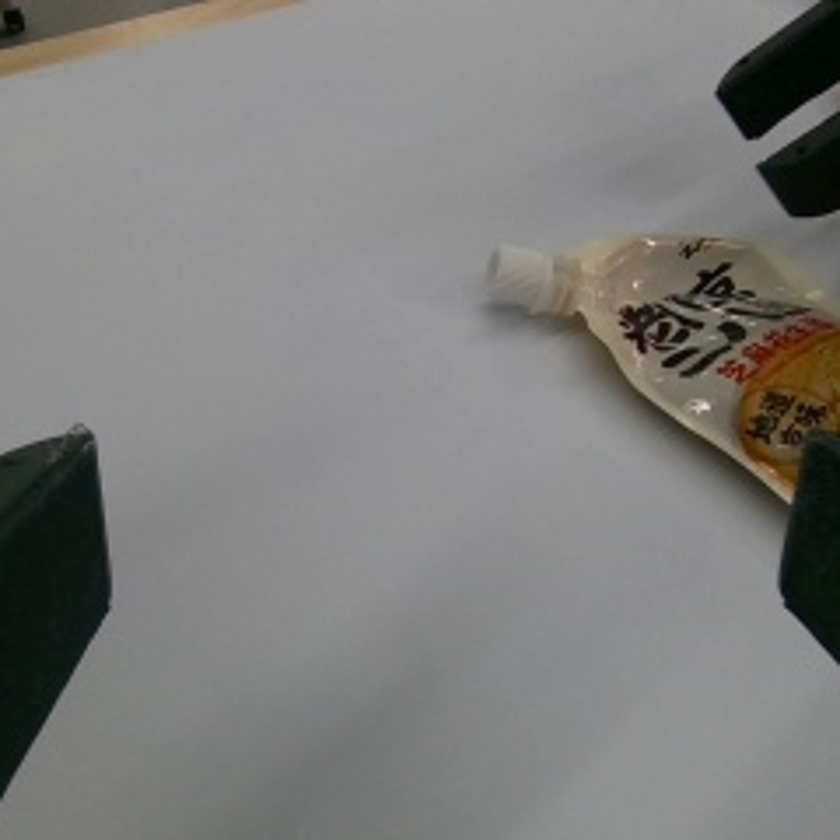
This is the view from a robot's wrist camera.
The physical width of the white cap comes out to 1.7 cm.
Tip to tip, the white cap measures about 2.5 cm.
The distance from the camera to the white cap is 23.5 cm.
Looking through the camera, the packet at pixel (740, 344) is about 21.9 cm away.
